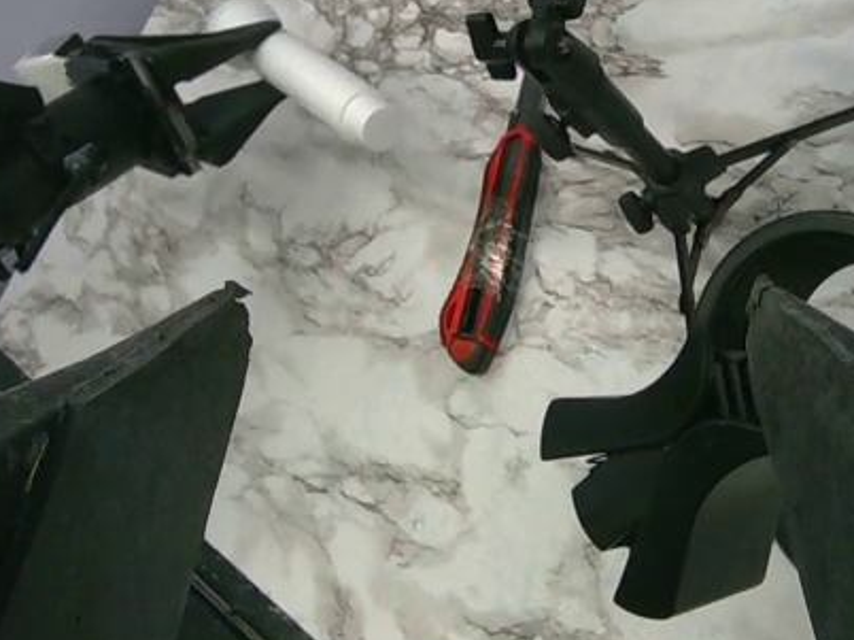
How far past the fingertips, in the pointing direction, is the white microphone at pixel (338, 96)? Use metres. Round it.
0.26 metres
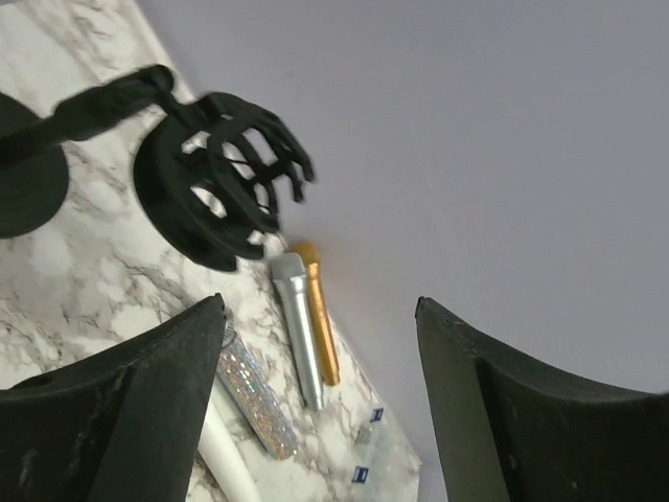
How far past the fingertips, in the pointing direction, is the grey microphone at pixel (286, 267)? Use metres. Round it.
0.27 metres
